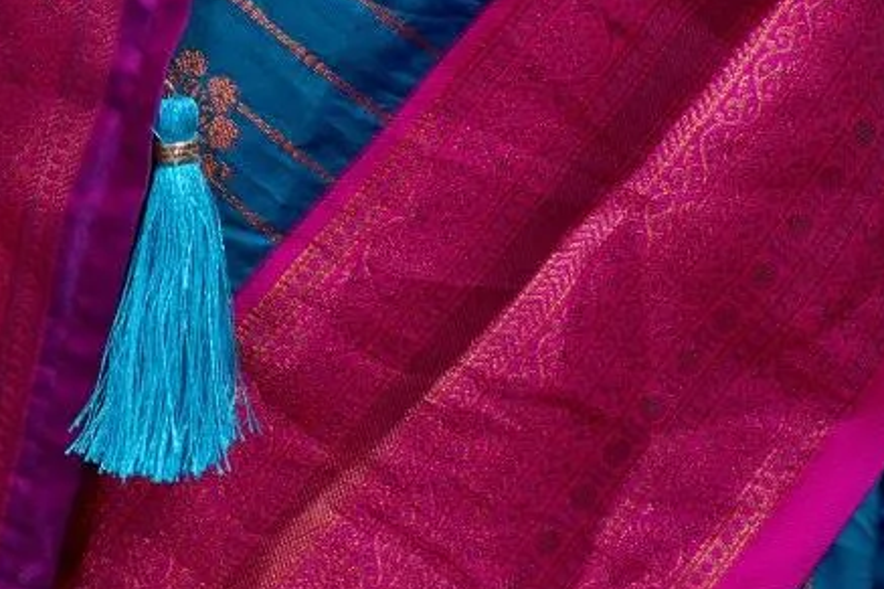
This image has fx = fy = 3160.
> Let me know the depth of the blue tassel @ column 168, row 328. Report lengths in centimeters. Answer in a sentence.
Seen from the camera, the blue tassel @ column 168, row 328 lies at a depth of 64.6cm.
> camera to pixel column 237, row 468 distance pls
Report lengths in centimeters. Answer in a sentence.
The image puts pixel column 237, row 468 at a depth of 66.4cm.
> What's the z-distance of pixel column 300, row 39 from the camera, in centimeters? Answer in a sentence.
The estimated depth of pixel column 300, row 39 from the camera is 65.7cm.
